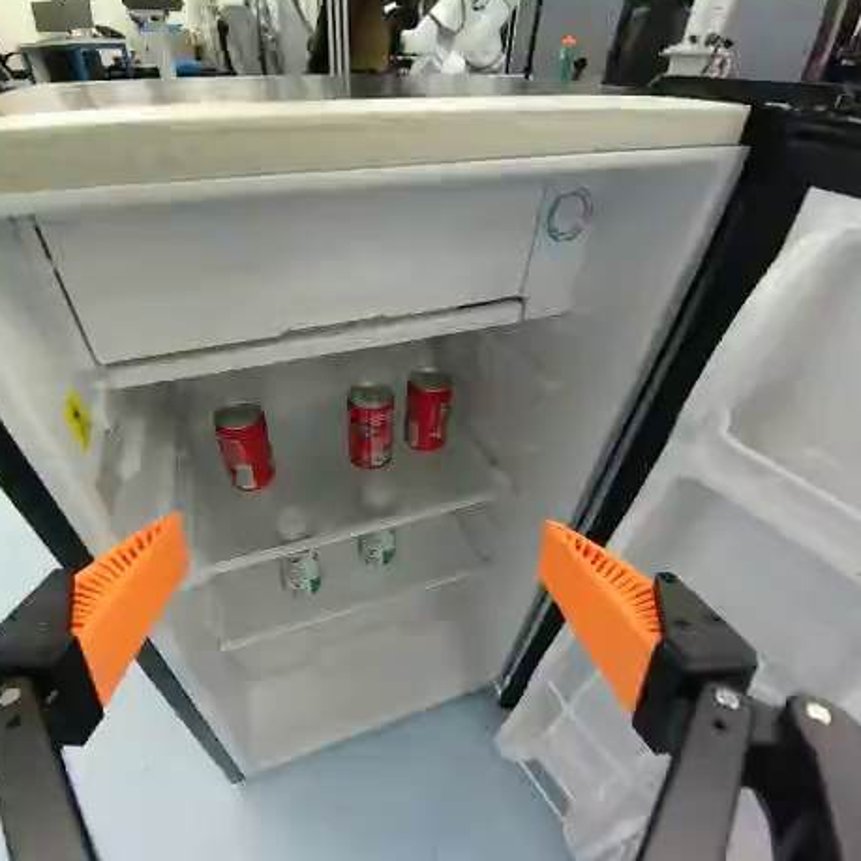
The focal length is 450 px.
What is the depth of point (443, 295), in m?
0.357
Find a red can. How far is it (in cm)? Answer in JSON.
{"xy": [241, 424], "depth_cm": 49.7}
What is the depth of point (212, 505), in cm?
54.7
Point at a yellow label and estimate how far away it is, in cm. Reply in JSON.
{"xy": [77, 419], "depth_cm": 27.5}
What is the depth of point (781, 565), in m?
0.267
